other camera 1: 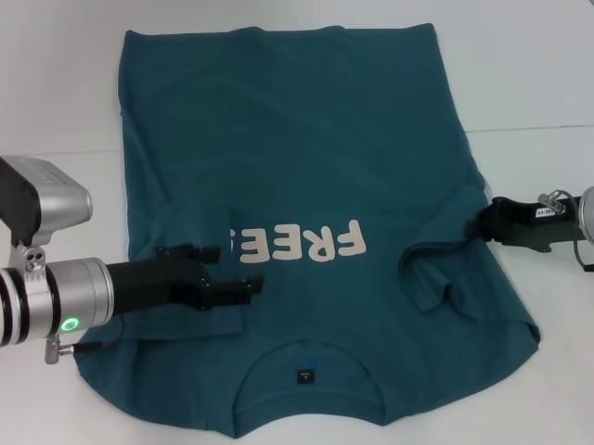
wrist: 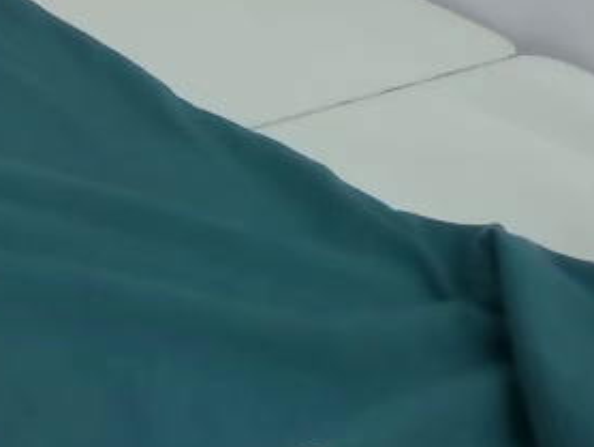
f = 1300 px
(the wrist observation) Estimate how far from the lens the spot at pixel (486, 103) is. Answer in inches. 28.3
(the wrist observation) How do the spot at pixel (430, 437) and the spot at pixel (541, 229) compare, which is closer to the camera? spot at pixel (430, 437)
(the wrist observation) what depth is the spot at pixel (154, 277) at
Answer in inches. 17.6
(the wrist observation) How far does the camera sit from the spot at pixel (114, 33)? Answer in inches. 25.7
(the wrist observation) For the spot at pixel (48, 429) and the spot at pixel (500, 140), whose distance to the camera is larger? spot at pixel (500, 140)
